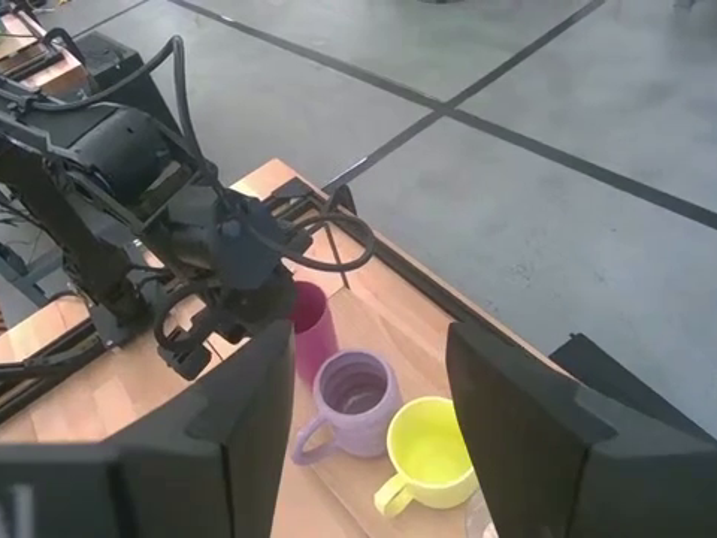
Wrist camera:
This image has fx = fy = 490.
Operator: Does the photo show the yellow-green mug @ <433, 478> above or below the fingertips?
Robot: Below.
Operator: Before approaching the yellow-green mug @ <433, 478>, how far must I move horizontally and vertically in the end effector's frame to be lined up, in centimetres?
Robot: Right 9.4 centimetres, then down 31.5 centimetres.
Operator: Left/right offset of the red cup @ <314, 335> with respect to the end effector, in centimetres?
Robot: Left 2.9 centimetres.
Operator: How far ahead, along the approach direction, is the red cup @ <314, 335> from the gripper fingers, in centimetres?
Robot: 37.9 centimetres.
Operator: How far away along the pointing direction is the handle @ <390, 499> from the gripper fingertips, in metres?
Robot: 0.264 metres.
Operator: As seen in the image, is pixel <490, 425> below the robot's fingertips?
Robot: Yes.
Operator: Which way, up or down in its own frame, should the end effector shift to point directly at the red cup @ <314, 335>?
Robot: Down.
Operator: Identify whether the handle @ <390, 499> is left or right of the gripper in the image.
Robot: Right.
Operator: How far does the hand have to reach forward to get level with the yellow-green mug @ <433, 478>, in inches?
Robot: 11.3 inches.
